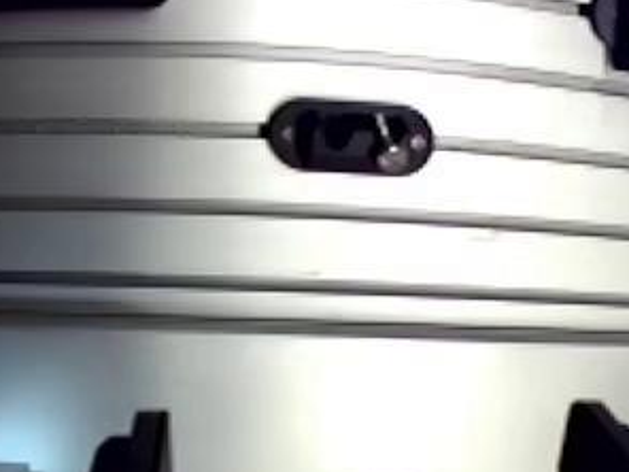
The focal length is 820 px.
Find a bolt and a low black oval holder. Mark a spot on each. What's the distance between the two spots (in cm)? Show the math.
Bolt: at (413, 141), depth ≈ 48.9 cm
Low black oval holder: at (351, 135), depth ≈ 48.2 cm
Difference across the image ≈ 4.0 cm
Depth difference = 48.9 - 48.2 = 0.7 cm
Distance = sqrt(difference across the image^2 + depth difference^2) = sqrt(4.0^2 + 0.7^2) = 4.1 cm
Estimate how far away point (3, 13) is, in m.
0.466
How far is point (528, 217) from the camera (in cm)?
52.1
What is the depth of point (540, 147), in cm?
50.7
